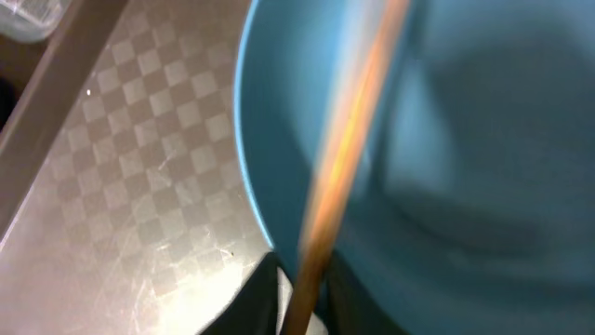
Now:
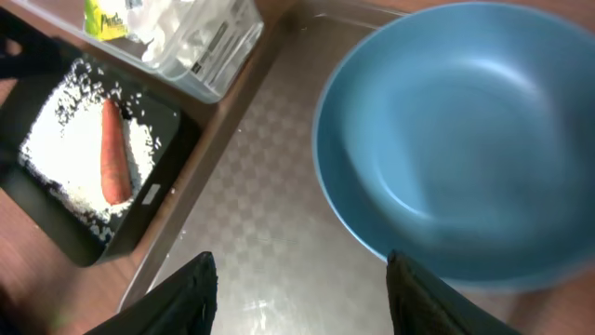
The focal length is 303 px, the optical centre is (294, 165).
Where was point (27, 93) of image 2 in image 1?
out of view
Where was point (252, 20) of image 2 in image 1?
out of view
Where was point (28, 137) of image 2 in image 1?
out of view
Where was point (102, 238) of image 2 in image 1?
out of view
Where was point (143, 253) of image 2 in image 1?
out of view
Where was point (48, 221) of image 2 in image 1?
out of view
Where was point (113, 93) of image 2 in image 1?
out of view
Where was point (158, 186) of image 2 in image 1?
out of view
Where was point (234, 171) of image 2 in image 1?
[81, 168]
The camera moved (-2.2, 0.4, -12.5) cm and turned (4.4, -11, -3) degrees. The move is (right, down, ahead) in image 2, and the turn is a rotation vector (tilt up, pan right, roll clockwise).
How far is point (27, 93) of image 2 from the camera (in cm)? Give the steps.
Same point in image 1: out of view, so can't triangulate
Depth ~ 41.2 cm
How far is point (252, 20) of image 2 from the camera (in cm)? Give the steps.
Same point in image 1: out of view, so can't triangulate
Depth ~ 30.4 cm
